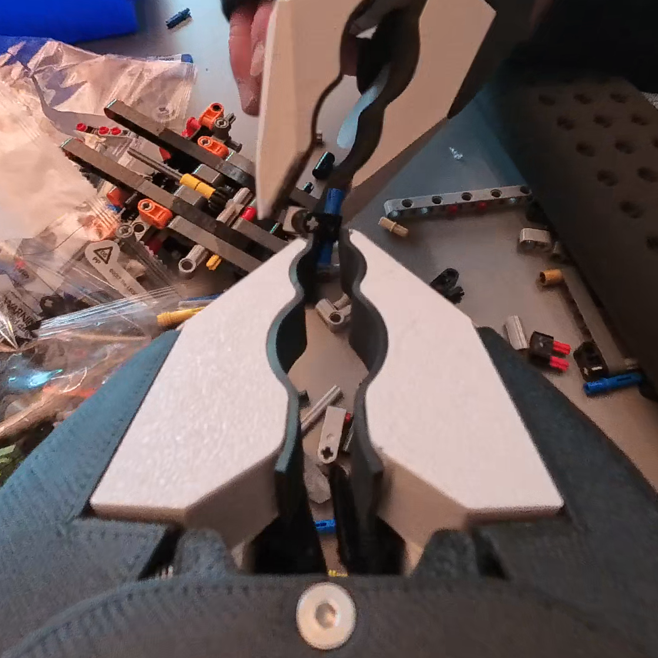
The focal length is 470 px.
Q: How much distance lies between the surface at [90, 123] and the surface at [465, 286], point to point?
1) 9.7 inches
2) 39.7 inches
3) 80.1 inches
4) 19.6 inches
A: 1)
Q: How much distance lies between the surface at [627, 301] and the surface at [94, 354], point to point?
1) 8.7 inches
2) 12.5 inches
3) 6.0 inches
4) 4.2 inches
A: 1)
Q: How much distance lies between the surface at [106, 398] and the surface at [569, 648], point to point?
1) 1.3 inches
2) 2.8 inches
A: 2)
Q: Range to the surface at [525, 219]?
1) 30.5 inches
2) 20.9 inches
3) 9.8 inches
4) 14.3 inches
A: 3)
